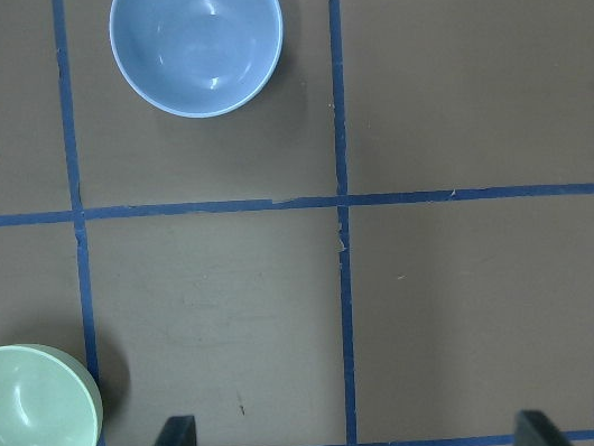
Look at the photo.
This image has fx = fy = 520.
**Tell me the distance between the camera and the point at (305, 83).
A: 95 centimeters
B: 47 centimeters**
B

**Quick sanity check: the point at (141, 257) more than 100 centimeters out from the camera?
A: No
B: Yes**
A

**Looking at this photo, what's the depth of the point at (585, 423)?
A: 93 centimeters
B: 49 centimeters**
B

